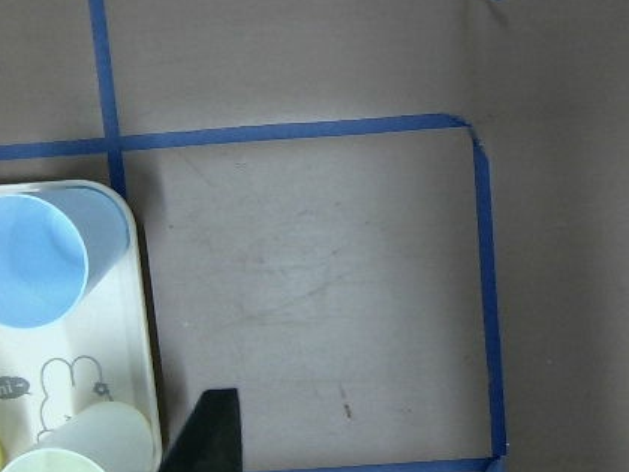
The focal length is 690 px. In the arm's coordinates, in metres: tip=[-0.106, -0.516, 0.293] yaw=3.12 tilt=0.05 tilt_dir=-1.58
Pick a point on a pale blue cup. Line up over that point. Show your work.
Pale blue cup: pixel (33, 250)
Going straight down, the gripper lands at: (428, 211)
Gap right in the picture ≈ -0.253 m
Gap up in the picture ≈ -0.018 m
Picture right, in the arm's axes = (cos(yaw), sin(yaw)) = (cos(3.12), sin(3.12)) = (-1.000, 0.022)
Picture up, in the arm's axes = (-sin(yaw), cos(yaw)) = (-0.022, -1.000)
Move = gap right × picture right + gap up × picture up = -0.253 × (-1.000, 0.022) + (-0.018) × (-0.022, -1.000) = (0.253, 0.012) m
Goal = tip + move = (-0.106, -0.516) + (0.253, 0.012) = (0.147, -0.504) m
Length of the move = √(0.253² + 0.012²) = 0.253 m
Lined up to begin with (within 0.02 m)? 0.253 ≥ 0.02, so no
